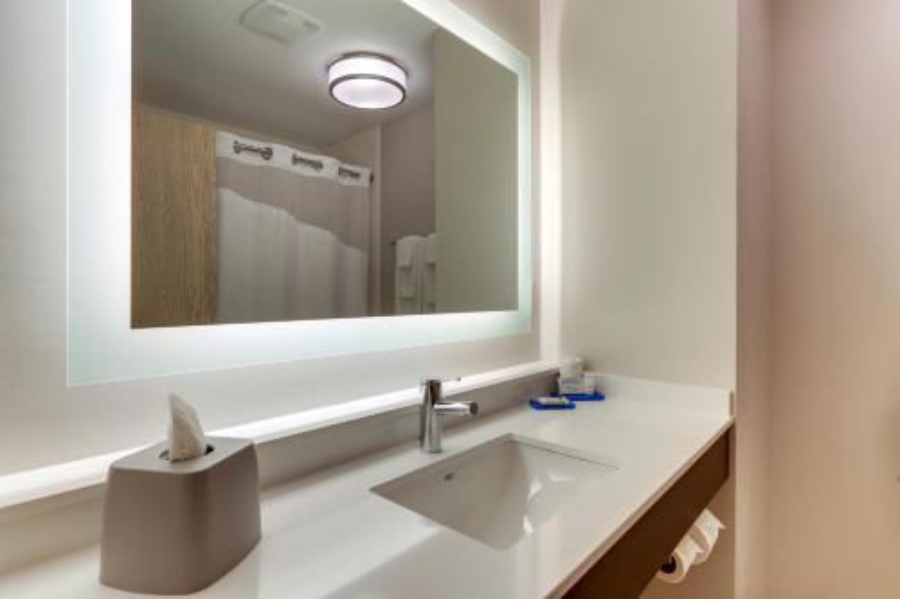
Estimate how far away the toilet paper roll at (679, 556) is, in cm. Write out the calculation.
Endpoints: (695, 541), (665, 581)
True size ≈ 11.3 cm
Size in pixels = √((695 - 665)² + (581 - 541)²) = 50 px
Focal length ≈ 440 px
Depth = focal length · true size / size in pixels = 440 · 11.3 / 50 = 99.4 cm
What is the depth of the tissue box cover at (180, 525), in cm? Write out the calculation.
Endpoints: (102, 515), (260, 515)
True size ≈ 17.4 cm
Size in pixels = 260 - 102 = 158 px
Depth = focal length · true size / size in pixels = 440 · 17.4 / 158 = 48.5 cm
